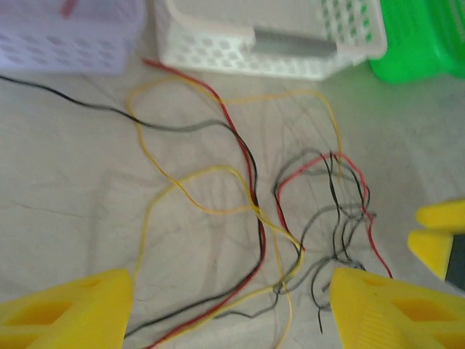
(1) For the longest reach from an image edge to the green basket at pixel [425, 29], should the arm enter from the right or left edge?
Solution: left
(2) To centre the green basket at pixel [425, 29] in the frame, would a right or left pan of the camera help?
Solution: right
